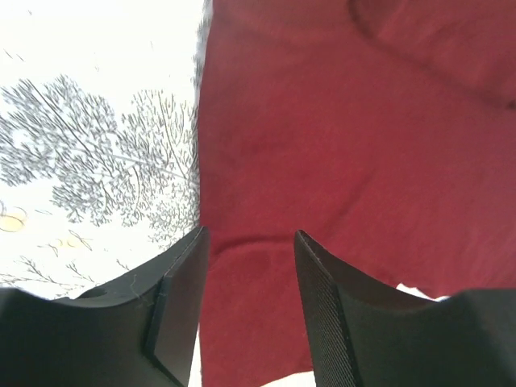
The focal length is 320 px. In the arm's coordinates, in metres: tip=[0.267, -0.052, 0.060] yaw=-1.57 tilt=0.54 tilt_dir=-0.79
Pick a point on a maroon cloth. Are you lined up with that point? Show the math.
Maroon cloth: pixel (357, 125)
Spot straight below the gripper: (219, 192)
Error right in the image ~ 0.092 m
Error up in the image ~ 0.031 m
Image right, in the arm's axes = (cos(yaw), sin(yaw)) = (cos(-1.57), sin(-1.57)) = (0.001, -1.000)
Image up, in the arm's axes = (-sin(yaw), cos(yaw)) = (1.000, 0.001)
Move = error right * image right + error up * image up = 0.092 * (0.001, -1.000) + 0.031 * (1.000, 0.001) = (0.031, -0.092) m
Target = tip + move = (0.267, -0.052) + (0.031, -0.092) = (0.298, -0.144) m
Distance to move = sqrt(0.031**2 + (-0.092)**2) = 0.097 m
Lined up (within 0.02 m)? 0.097 >= 0.02, so no
